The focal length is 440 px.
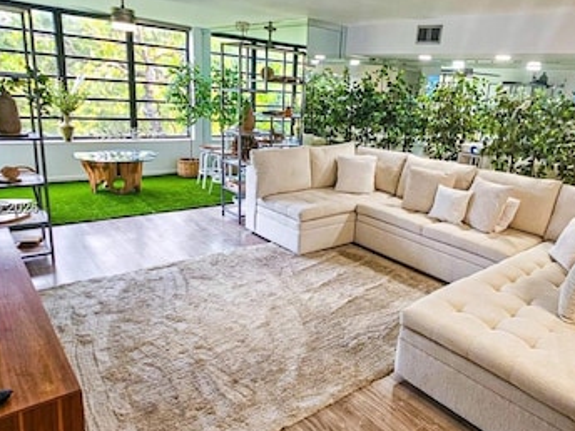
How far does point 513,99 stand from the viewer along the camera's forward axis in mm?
3976

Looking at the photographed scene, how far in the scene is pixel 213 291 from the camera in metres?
3.62

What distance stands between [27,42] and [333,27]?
4305 mm

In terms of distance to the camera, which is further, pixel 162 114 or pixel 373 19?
pixel 162 114

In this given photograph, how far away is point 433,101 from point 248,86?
2.25 m

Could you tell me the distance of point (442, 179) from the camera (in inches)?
163

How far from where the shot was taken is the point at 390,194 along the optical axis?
4873 mm

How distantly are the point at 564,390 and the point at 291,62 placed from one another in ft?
19.2

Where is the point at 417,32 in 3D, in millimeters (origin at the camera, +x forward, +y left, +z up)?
(4919, -1532, 2137)

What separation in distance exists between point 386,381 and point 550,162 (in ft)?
9.00

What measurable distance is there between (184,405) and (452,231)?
249cm

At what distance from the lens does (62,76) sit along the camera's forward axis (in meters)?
7.14

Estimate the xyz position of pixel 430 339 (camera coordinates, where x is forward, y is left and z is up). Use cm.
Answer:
(226, -77, -66)

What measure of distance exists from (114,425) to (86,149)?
5.90 m

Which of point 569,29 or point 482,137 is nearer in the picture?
point 569,29

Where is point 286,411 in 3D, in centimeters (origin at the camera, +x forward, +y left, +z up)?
(232, -2, -101)

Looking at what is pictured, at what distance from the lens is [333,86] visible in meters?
5.83

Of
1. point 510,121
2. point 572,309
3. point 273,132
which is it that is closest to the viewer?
point 572,309

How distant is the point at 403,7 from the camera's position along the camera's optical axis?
14.2 ft

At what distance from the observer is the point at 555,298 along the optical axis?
2409mm

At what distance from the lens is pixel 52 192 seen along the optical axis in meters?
6.57

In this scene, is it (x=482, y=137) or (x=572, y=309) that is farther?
(x=482, y=137)

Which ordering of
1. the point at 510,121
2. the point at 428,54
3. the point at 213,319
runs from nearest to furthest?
the point at 213,319, the point at 510,121, the point at 428,54
